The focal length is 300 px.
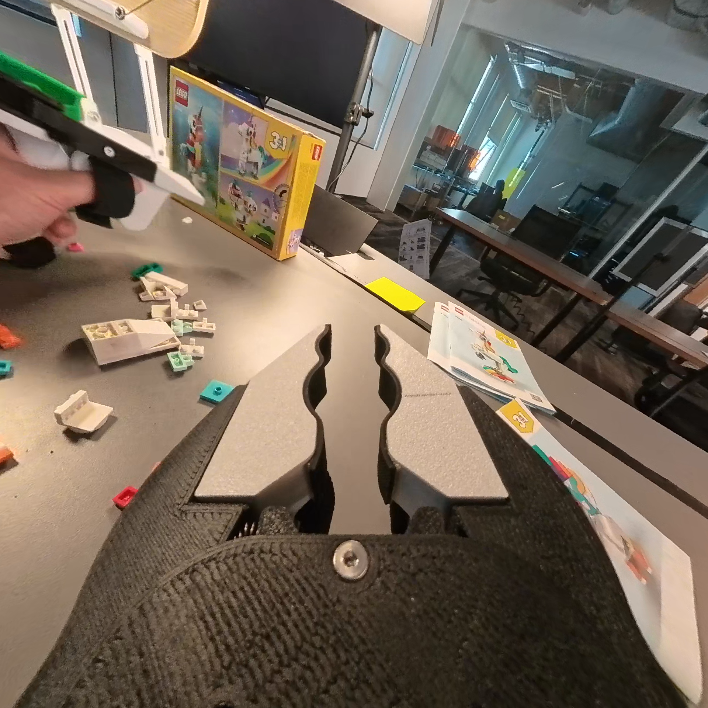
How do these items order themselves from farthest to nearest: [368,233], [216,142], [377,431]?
1. [368,233]
2. [216,142]
3. [377,431]

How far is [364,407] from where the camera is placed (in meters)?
0.239

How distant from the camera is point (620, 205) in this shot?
451.5 centimetres

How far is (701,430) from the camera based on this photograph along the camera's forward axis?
140.6cm

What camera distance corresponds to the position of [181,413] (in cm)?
17.9

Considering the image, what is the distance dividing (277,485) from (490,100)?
262.04 inches

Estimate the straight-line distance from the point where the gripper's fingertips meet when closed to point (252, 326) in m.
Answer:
0.145

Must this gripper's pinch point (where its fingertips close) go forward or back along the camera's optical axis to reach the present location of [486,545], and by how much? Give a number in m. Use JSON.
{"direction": "back", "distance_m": 0.098}

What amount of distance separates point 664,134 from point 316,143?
20.275 feet

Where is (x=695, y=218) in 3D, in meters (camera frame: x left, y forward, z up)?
(-4.918, 4.276, 1.951)

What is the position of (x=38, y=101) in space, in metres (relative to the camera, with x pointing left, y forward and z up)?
(0.178, 0.168, 0.143)

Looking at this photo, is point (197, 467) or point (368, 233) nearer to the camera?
point (197, 467)

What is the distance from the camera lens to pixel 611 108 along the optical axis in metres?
4.081

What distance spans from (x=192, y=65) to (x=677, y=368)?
2.677 meters

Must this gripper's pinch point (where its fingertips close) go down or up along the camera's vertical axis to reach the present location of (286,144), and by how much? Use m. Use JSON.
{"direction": "up", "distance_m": 0.209}

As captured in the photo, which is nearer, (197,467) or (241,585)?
(241,585)

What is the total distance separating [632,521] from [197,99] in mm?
601

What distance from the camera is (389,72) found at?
398.1cm

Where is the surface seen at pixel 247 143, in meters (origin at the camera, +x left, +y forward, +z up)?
(0.120, 0.334, 0.237)

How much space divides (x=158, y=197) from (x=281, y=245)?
143 mm

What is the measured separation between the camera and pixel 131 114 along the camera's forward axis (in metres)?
2.150

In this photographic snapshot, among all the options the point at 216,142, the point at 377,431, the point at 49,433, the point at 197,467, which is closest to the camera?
the point at 197,467

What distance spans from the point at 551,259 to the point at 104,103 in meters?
3.405

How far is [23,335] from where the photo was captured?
0.182 meters

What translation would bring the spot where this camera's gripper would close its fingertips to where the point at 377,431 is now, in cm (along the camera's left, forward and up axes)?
(-1.8, 7.2, -7.2)

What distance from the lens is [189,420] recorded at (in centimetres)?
17.8

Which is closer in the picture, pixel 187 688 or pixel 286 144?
pixel 187 688
